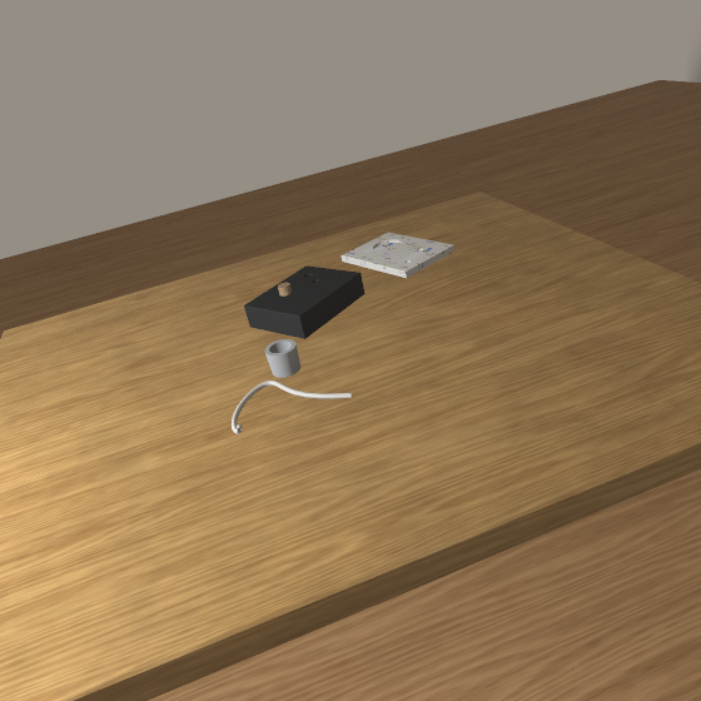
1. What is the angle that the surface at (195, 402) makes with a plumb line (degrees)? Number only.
90
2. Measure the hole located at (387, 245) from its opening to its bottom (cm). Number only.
0.5
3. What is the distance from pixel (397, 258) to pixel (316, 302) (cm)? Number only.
17.5
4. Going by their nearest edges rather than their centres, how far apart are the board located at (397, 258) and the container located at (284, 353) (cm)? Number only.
21.5
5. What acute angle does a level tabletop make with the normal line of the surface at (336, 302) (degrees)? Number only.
0
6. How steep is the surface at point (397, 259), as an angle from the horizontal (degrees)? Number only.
0
